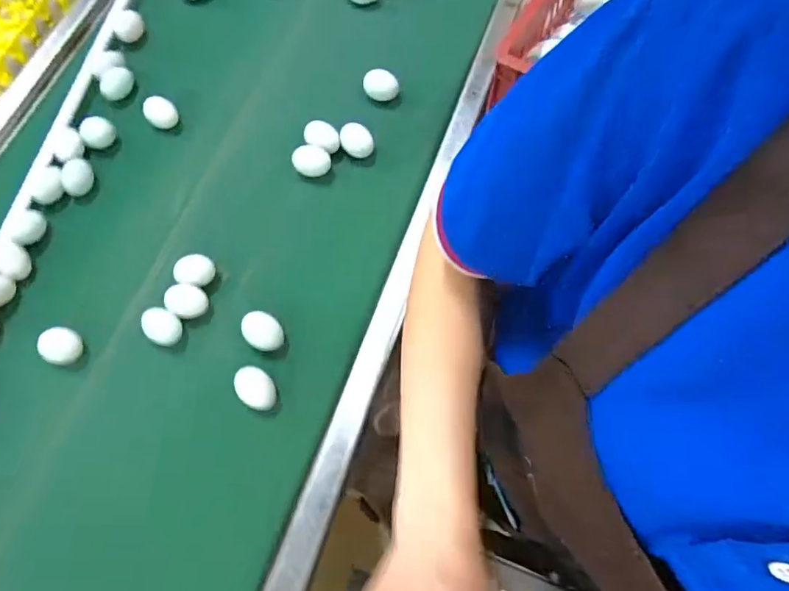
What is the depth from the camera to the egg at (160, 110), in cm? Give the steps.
Edge pixels: (142, 112), (178, 112)
Physical size across the line of sight ≈ 5.7 cm
Size in pixels = 178 − 142 = 36 px
Focal length ≈ 490 px
Depth = focal length × physical size / size in pixels = 490 × 5.7 / 36 = 77.6 cm
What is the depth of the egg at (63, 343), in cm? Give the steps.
Edge pixels: (36, 347), (84, 347)
Physical size across the line of sight ≈ 6.6 cm
Size in pixels = 84 − 36 = 48 px
Depth = focal length × physical size / size in pixels = 490 × 6.6 / 48 = 67.4 cm
